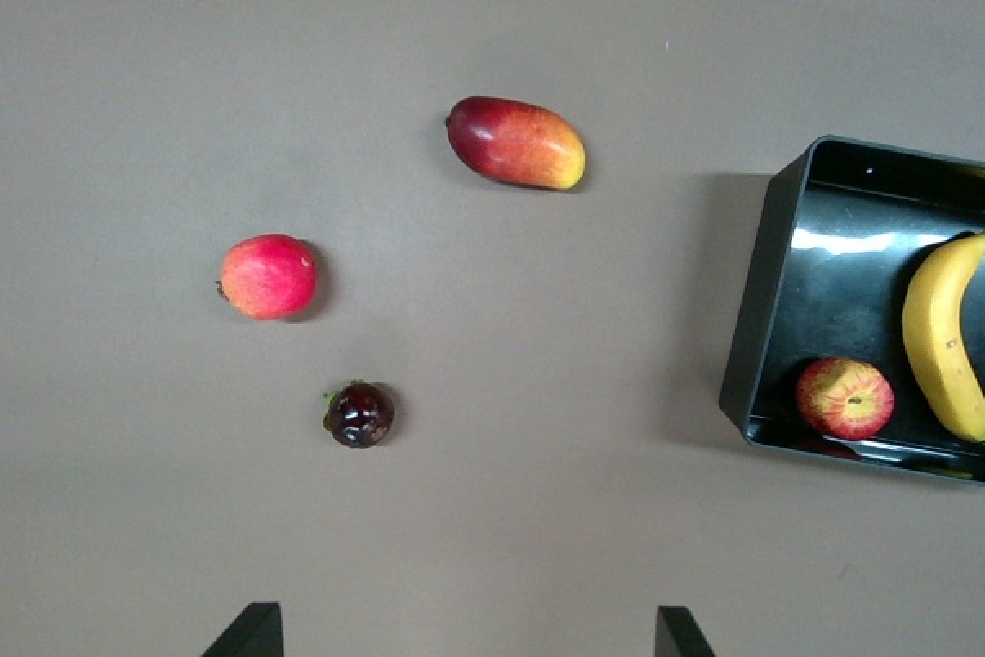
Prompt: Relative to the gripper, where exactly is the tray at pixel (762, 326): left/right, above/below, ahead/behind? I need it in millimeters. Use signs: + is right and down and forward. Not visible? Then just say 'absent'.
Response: [+216, -91, +360]

